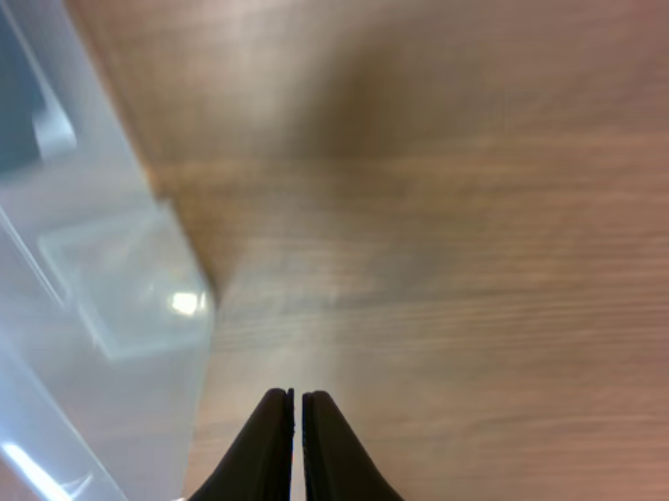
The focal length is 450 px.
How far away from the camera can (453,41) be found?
0.575 ft

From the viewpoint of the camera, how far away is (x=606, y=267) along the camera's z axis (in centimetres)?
22.4

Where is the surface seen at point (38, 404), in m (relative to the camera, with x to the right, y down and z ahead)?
(-0.184, 0.096, 0.265)

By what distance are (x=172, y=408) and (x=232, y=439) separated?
44 millimetres

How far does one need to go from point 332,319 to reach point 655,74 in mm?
171

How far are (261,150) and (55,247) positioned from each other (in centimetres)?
11.6

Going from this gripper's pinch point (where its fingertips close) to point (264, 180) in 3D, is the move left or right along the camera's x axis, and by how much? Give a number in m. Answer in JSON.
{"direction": "left", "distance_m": 0.023}

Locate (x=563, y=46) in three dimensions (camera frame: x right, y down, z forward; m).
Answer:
(0.086, -0.077, 0.177)

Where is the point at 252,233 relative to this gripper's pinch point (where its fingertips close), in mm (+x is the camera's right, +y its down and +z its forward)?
(-31, -43, 118)

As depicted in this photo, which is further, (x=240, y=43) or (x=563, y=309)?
(x=563, y=309)

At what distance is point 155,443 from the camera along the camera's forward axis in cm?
28.2

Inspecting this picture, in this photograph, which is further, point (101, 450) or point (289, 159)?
point (101, 450)

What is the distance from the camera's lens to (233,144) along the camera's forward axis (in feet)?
0.632

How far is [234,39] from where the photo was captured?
173mm

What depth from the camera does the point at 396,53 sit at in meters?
0.177

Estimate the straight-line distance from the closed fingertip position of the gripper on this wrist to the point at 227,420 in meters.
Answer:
0.201

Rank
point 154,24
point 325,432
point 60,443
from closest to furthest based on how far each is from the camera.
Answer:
point 325,432 → point 154,24 → point 60,443

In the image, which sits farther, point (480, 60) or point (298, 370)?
point (298, 370)

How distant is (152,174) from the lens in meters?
0.198

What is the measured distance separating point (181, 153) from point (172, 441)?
191 millimetres

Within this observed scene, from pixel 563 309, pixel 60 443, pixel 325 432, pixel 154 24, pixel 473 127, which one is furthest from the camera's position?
pixel 60 443

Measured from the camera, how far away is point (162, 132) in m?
0.190

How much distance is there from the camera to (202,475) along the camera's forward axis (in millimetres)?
301

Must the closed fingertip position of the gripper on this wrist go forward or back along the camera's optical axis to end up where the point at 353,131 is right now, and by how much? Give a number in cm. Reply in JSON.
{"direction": "forward", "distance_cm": 9.7}

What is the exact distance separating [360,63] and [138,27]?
0.289 feet

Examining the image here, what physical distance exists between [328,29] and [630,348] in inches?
8.64

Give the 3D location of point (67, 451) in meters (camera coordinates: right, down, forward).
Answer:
(-0.178, 0.135, 0.286)
